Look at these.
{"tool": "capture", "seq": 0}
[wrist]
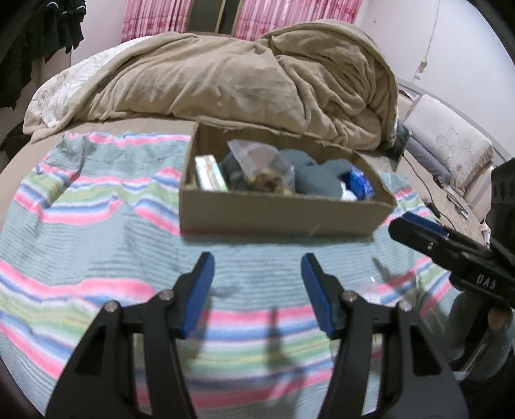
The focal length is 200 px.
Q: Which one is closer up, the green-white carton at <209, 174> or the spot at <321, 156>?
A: The green-white carton at <209, 174>
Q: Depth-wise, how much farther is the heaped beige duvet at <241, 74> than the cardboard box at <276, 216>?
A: 8.1 in
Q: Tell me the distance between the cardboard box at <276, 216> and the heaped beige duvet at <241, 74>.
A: 15.3 in
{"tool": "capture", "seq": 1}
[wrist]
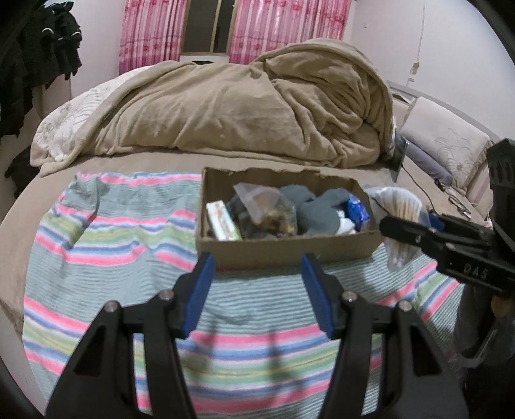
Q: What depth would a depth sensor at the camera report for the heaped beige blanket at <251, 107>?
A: 17.5 in
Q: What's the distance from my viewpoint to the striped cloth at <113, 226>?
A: 9.5 in
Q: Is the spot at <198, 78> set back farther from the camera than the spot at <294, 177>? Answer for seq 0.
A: Yep
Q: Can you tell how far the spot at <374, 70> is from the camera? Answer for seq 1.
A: 15.4 in
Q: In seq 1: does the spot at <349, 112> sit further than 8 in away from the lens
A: Yep
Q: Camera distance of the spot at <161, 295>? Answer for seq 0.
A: 2.9 in
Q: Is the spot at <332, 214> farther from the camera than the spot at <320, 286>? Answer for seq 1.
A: Yep
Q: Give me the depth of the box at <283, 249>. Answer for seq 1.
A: 8.0 in
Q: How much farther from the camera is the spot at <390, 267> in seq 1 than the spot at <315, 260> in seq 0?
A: 1.1 in
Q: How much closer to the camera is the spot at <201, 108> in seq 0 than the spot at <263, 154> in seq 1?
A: 3.6 in
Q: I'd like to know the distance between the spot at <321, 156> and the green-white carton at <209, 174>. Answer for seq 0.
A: 7.0 in
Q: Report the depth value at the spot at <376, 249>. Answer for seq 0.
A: 9.2 in
